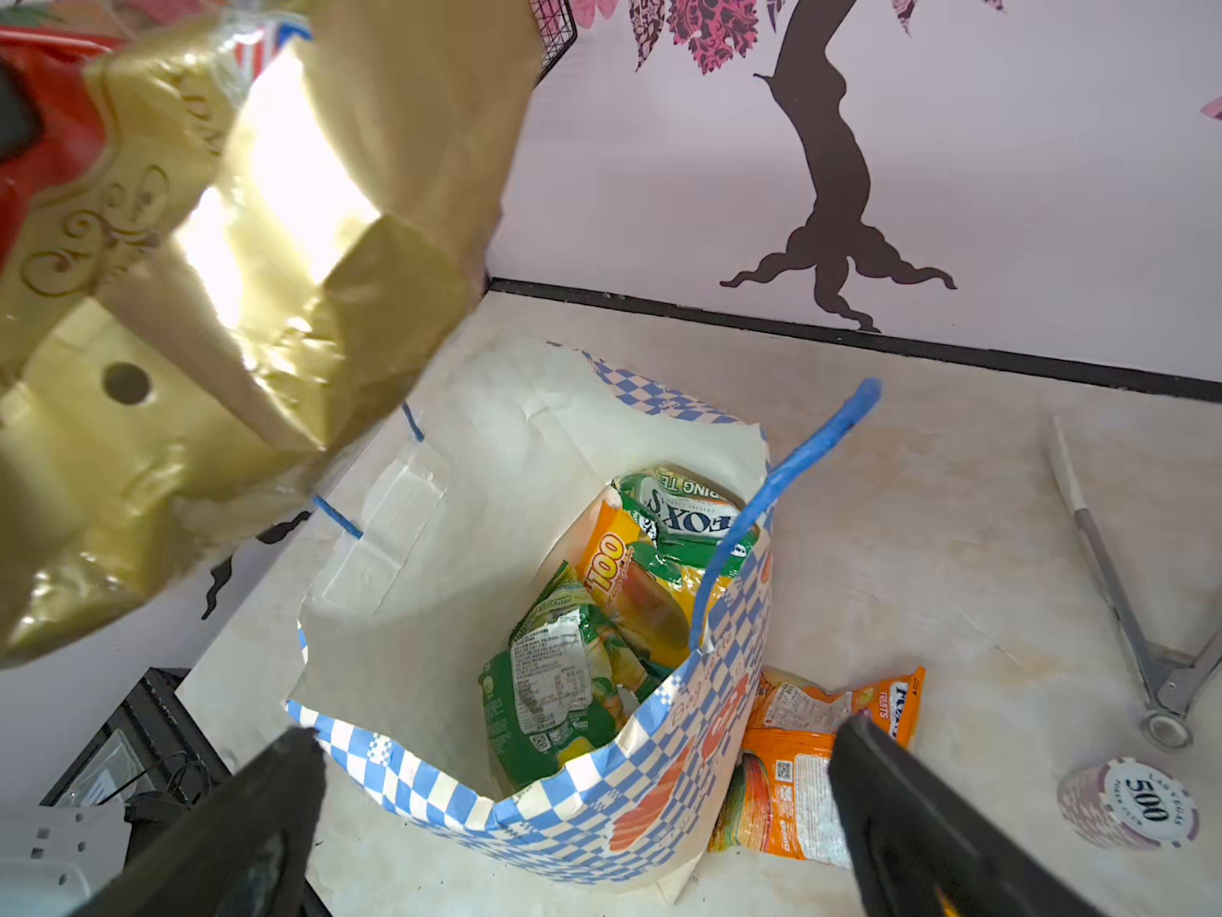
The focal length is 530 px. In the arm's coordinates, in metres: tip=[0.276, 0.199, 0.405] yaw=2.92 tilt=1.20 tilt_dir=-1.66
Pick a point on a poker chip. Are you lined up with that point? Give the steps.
Poker chip: pixel (1128, 807)
Going straight down, the gripper lands at: (758, 894)
Error right in the image ≈ 0.212 m
Error up in the image ≈ 0.030 m
Image right, in the arm's axes = (cos(yaw), sin(yaw)) = (cos(2.92), sin(2.92)) = (-0.976, 0.220)
Image up, in the arm's axes = (-sin(yaw), cos(yaw)) = (-0.220, -0.976)
Move = error right × image right + error up × image up = 0.212 × (-0.976, 0.220) + 0.030 × (-0.220, -0.976) = (-0.214, 0.017) m
Target = tip + move = (0.276, 0.199) + (-0.214, 0.017) = (0.062, 0.216) m
Distance to move = √((-0.214)² + 0.017²) = 0.215 m
Lined up (within 0.02 m)? 0.215 ≥ 0.02, so no
